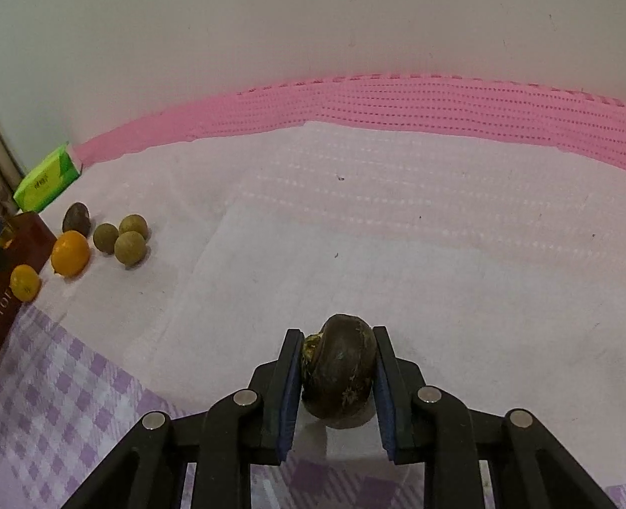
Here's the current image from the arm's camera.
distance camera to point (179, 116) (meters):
0.413
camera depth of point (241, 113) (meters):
0.343
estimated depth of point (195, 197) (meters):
0.233
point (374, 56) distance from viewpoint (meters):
0.326
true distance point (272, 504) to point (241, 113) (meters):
0.375
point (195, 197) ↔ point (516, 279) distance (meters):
0.228
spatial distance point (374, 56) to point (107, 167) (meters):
0.398
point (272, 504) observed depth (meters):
0.087
